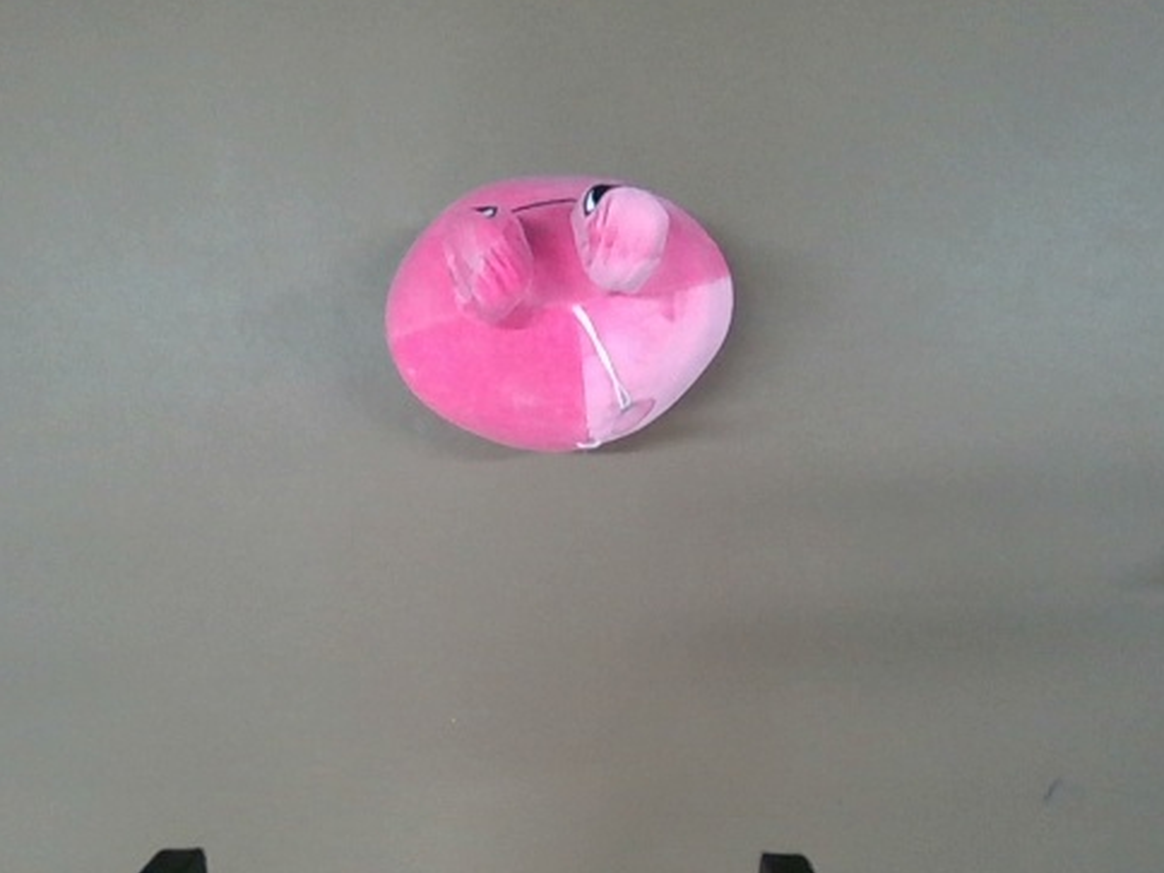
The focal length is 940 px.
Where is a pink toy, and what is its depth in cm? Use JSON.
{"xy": [559, 311], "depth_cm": 45.7}
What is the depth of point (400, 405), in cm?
59.9
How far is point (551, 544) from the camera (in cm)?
61.3
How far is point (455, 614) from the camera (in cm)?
62.4
